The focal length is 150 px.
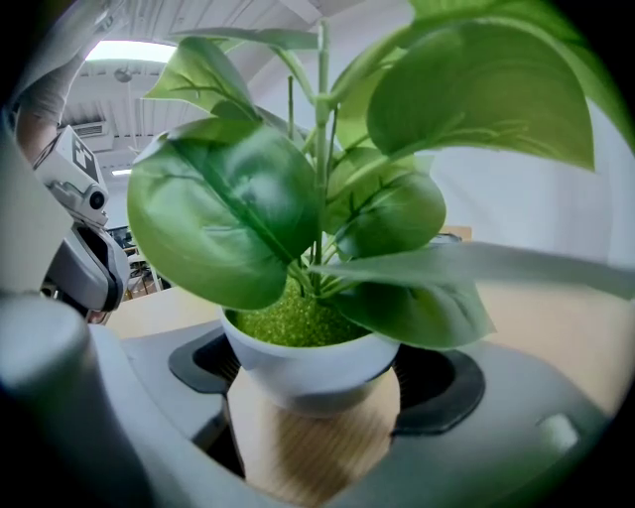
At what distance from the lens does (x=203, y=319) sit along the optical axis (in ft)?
0.550
